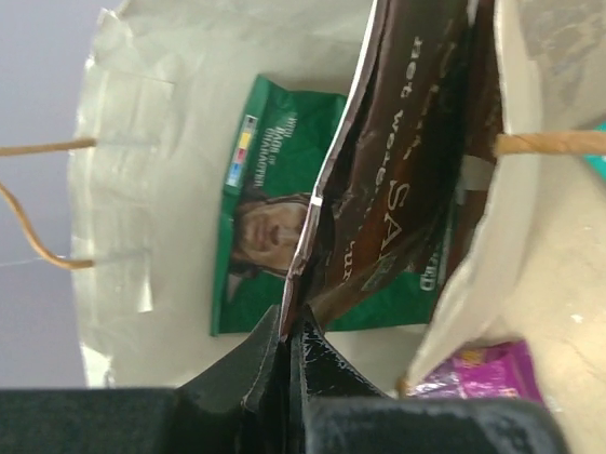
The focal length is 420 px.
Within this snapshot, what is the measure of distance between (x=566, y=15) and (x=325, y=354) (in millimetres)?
393

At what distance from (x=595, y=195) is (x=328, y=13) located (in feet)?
0.88

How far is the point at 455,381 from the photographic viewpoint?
35.5 cm

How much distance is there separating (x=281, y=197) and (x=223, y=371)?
0.892 ft

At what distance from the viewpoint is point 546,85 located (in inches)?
14.16

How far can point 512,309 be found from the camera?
0.38 metres

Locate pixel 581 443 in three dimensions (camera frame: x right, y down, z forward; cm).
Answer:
(25.1, 19.5, 36.1)

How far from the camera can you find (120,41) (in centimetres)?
22.1

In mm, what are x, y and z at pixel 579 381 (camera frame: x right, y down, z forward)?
(246, 137, 359)

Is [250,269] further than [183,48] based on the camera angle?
Yes

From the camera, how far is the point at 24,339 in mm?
510

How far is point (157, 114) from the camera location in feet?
0.86

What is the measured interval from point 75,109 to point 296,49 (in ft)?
1.00

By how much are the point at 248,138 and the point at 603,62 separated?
0.971 ft

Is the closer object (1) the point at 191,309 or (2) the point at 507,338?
(1) the point at 191,309

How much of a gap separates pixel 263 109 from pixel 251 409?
276 mm

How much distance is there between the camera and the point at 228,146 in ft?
1.04

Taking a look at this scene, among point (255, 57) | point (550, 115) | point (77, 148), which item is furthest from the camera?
point (550, 115)

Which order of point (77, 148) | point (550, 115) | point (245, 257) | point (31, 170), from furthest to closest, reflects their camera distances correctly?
point (31, 170) → point (550, 115) → point (245, 257) → point (77, 148)

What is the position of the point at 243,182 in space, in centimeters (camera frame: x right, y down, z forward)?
(-4.6, -3.5, 33.2)

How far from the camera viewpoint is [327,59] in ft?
1.05

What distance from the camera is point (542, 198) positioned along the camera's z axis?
366 millimetres

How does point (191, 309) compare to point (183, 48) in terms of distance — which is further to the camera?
point (191, 309)
